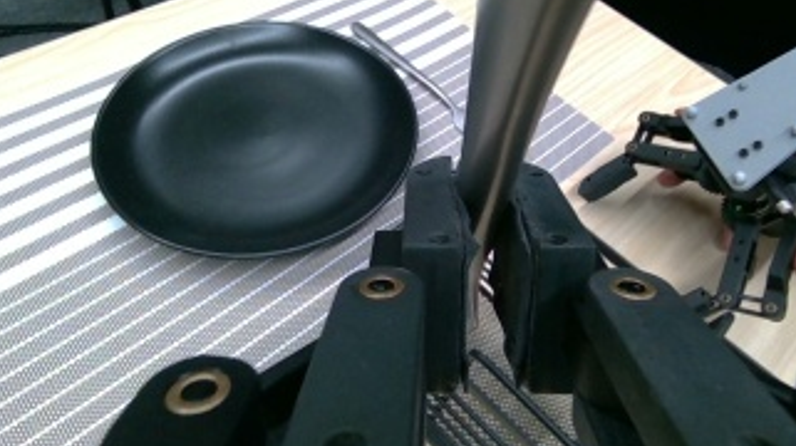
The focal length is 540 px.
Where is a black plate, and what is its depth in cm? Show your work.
Location: (254, 137)
Edge pixels: (92, 138), (415, 138)
Span in pixels = 415 − 92 = 323 px
True span ≈ 20.7 cm
Distance = focal length × true span / span in pixels = 540 × 20.7 / 323 = 34.6 cm
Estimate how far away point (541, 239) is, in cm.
8.1
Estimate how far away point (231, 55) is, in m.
0.410
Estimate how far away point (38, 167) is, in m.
0.354
